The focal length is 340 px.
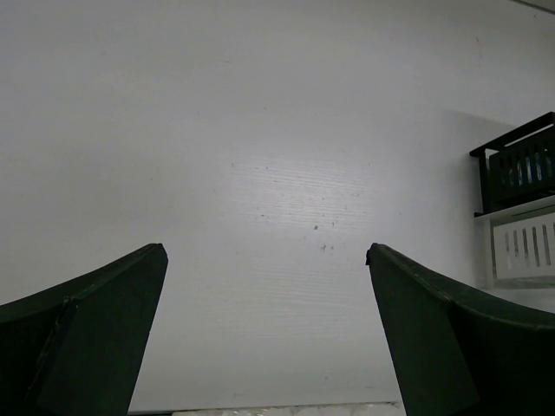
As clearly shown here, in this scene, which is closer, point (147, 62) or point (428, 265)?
point (147, 62)

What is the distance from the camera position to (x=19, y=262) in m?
0.34

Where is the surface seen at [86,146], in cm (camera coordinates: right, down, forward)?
(-21.9, -7.6, 38.0)

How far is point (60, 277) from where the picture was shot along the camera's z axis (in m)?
0.34

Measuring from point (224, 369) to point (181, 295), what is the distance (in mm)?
92

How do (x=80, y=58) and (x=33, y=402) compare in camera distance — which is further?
(x=80, y=58)

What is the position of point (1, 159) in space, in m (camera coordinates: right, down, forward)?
(-0.294, -0.056, 0.354)

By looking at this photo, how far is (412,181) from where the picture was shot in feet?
1.61

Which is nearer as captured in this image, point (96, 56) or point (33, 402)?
point (33, 402)

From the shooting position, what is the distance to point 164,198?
0.39 metres

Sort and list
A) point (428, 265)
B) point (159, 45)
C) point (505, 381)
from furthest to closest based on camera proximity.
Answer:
1. point (428, 265)
2. point (159, 45)
3. point (505, 381)

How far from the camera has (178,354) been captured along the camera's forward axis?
358mm

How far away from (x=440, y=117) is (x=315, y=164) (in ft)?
0.79

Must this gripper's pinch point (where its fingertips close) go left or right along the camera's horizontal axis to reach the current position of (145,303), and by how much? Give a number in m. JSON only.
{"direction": "left", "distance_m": 0.045}

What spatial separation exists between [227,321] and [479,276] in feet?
1.19

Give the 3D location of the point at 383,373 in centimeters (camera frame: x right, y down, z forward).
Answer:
(12.8, 19.7, 41.5)

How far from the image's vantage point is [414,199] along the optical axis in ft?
1.59

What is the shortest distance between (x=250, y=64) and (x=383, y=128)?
21.3 cm

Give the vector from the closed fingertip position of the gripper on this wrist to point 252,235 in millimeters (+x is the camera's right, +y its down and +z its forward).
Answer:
(-27, 11, 260)

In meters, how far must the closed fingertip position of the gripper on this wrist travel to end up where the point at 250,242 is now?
0.26

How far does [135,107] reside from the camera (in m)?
0.41

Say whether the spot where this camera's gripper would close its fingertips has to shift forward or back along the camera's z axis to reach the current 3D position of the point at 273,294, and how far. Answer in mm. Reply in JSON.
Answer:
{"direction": "forward", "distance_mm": 251}

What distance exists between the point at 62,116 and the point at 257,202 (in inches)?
9.55

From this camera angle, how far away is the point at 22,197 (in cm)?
35.1

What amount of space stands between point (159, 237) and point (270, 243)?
128 mm

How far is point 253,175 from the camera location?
428mm

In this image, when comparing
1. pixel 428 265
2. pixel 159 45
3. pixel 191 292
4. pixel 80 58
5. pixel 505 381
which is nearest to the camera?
pixel 505 381
